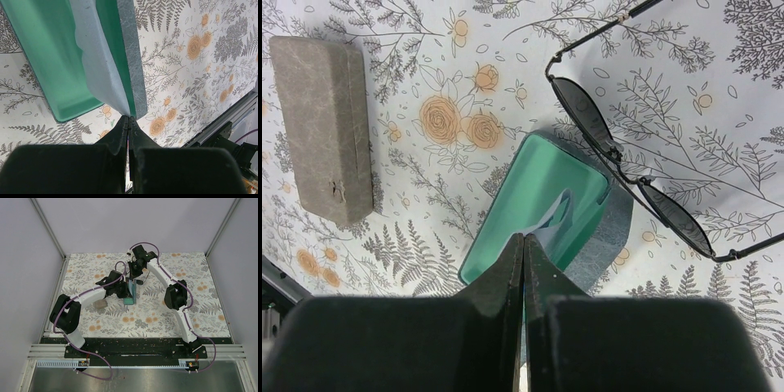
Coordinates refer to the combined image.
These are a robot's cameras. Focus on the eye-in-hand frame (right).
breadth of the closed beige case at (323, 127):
0.07 m.
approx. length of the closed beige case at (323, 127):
0.16 m.
